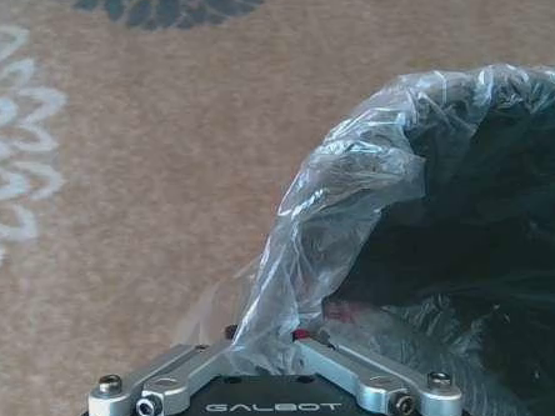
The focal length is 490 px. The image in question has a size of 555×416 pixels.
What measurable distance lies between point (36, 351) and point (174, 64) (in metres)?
0.35

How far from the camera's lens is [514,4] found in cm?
72.6

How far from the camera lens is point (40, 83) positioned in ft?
1.74

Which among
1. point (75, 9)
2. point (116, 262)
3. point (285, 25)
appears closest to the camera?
point (116, 262)

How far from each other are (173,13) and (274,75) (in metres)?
0.15

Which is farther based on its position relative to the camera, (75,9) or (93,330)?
(75,9)

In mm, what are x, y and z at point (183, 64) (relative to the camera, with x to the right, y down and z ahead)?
(-112, -169, 578)

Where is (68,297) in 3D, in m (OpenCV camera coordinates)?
(-0.200, 0.086, 0.454)

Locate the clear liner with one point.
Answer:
(355, 188)

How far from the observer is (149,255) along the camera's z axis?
19.15 inches

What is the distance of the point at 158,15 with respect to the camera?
0.60 meters

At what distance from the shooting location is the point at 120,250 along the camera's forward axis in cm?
48.2

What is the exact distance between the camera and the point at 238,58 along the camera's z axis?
59.7 cm

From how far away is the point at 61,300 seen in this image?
0.45m

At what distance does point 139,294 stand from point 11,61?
0.30 m

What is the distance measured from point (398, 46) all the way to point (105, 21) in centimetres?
36.7

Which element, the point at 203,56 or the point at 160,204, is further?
the point at 203,56

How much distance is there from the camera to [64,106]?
0.53 m
